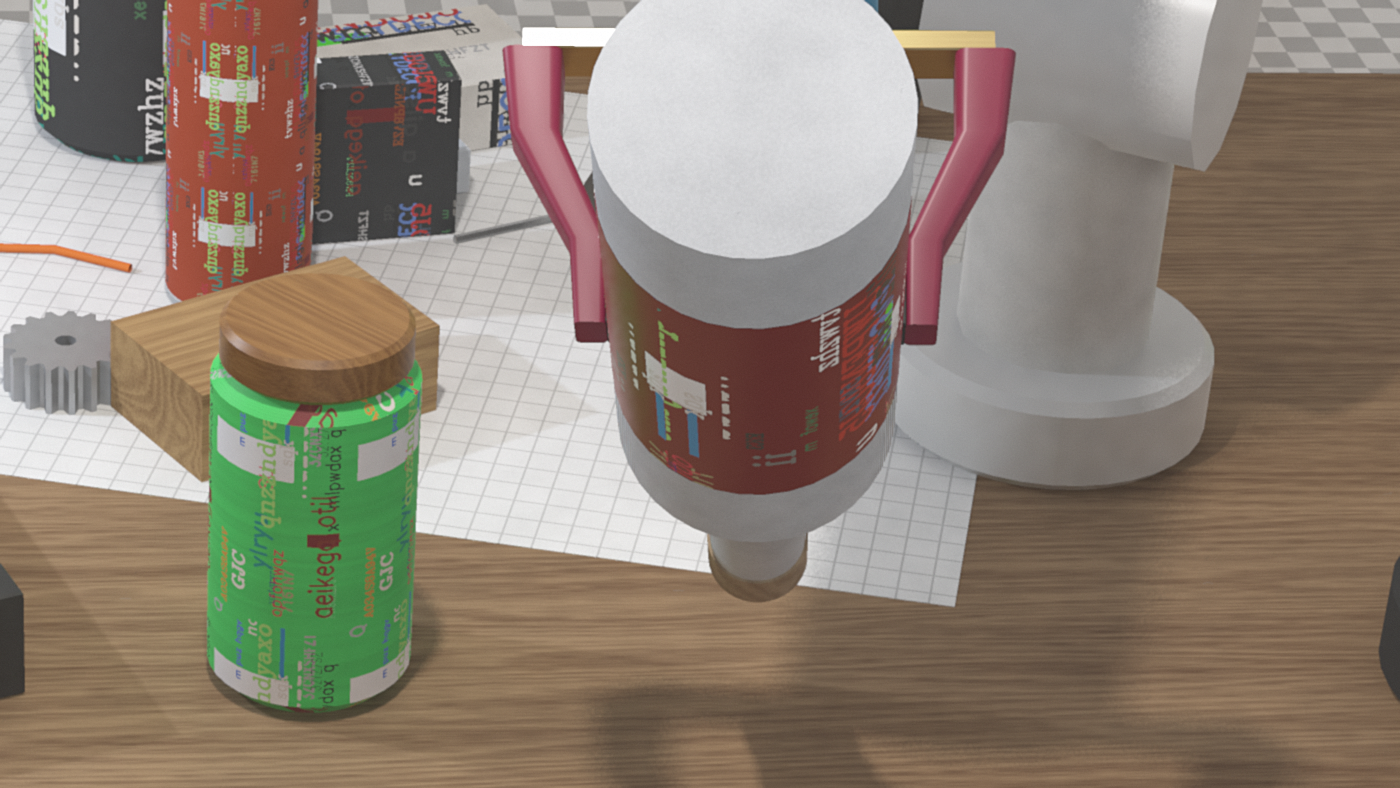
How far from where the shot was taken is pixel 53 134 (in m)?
1.533

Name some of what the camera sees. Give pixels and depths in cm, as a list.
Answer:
- gear (59,362): 135.7 cm
- bottle (754,264): 89.3 cm

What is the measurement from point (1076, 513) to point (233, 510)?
0.319 m

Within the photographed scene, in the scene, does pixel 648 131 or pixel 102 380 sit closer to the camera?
pixel 648 131

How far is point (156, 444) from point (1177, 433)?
353 millimetres

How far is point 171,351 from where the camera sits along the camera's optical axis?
1336 millimetres

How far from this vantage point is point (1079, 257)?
134.3 centimetres

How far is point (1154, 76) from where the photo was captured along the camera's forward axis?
4.228ft

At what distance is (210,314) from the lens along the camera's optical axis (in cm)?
136.0

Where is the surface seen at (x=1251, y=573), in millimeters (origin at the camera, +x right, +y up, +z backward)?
(186, -60, -1327)

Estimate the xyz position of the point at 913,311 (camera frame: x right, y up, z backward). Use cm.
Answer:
(5.6, 2.2, -104.0)

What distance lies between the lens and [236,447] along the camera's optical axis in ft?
3.841

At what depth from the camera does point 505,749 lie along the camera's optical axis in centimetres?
120.5

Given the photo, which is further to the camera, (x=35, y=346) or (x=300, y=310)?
(x=35, y=346)

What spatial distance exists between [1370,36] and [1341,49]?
0.137 ft

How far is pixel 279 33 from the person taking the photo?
4.501 ft

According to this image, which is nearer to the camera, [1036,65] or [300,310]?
[300,310]

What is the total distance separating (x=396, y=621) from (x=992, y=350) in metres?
0.267
